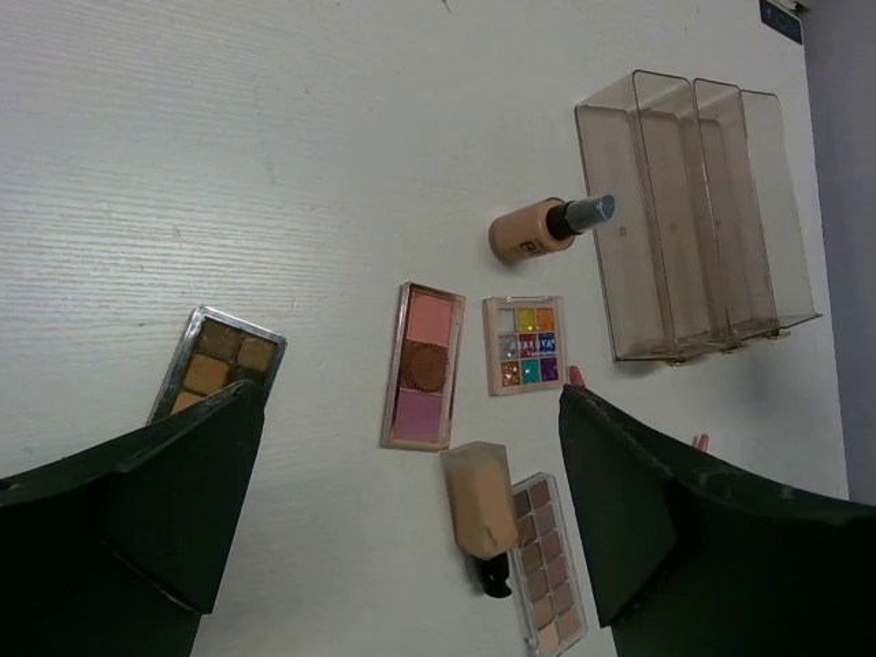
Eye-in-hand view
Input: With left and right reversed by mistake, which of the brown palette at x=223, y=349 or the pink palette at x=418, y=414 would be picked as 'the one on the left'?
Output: The pink palette.
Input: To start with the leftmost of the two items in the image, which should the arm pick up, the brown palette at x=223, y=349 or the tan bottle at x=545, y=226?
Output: The brown palette.
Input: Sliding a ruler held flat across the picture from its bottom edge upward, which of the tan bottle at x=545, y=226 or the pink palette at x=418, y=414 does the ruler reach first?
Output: The pink palette.
